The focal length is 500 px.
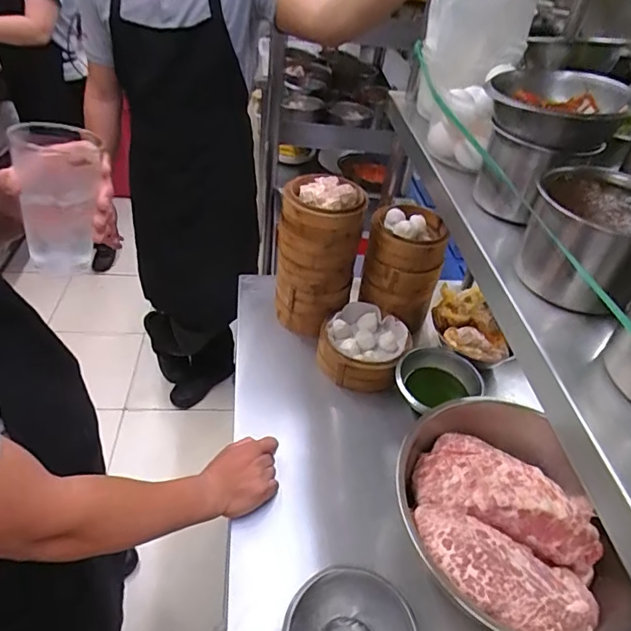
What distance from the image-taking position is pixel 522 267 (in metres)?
0.485

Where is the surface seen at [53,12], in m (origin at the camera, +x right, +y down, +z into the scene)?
(-0.852, -0.986, 1.612)

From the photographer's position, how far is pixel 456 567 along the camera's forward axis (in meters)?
0.567

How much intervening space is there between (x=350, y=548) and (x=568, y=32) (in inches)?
35.10

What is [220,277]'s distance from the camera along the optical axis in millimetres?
1837

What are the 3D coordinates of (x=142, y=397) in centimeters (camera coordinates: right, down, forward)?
(-69.3, 32.6, 197.9)

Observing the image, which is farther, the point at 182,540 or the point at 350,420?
the point at 182,540

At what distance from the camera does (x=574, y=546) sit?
62.9cm

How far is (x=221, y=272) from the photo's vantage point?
1815mm

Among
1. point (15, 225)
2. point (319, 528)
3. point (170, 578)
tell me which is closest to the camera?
point (15, 225)

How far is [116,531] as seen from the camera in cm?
51.8

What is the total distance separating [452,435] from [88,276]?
2.080 metres

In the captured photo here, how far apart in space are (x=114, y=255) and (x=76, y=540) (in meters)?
2.089

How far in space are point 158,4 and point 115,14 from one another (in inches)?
4.41

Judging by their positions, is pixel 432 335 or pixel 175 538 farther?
pixel 175 538

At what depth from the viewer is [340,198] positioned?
84.3cm

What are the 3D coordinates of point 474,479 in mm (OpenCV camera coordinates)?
(210, 217, 654)

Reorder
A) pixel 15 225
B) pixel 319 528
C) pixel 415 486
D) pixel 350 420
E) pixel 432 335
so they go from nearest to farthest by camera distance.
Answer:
pixel 15 225 → pixel 415 486 → pixel 319 528 → pixel 350 420 → pixel 432 335

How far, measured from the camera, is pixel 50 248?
53.8 cm

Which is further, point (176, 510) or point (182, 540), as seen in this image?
point (182, 540)

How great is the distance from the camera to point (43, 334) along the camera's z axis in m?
0.552

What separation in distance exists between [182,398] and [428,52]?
1575mm

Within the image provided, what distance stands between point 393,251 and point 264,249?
0.942 meters
